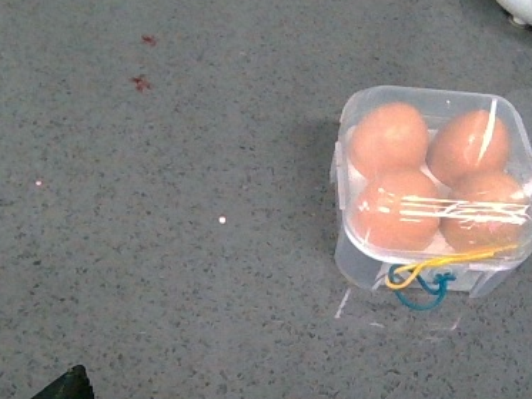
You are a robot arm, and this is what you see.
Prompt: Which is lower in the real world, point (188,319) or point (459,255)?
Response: point (188,319)

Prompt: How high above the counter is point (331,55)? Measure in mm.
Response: 0 millimeters

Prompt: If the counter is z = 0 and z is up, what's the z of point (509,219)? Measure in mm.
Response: 53 millimeters

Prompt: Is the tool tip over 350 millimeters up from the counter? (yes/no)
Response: no

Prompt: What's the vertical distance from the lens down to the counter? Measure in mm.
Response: 246 millimeters

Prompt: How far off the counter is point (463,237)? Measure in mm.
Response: 42 millimeters

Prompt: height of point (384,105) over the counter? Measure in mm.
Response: 60 millimeters

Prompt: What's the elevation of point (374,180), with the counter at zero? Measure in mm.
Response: 52 millimeters

